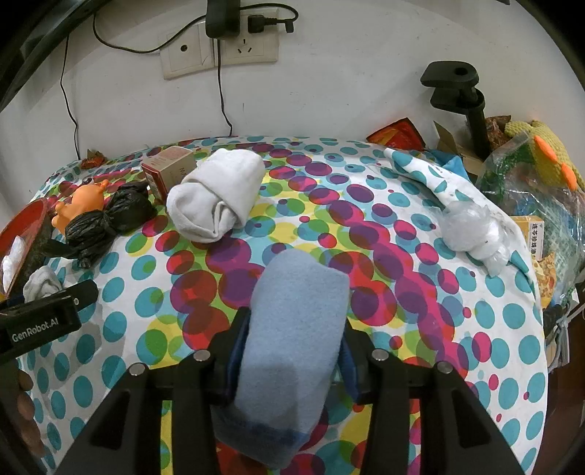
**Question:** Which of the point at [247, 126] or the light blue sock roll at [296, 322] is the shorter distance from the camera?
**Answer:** The light blue sock roll at [296, 322].

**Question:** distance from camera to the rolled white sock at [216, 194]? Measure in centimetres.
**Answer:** 15 cm.

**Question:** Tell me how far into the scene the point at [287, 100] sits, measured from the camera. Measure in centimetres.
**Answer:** 26 cm.

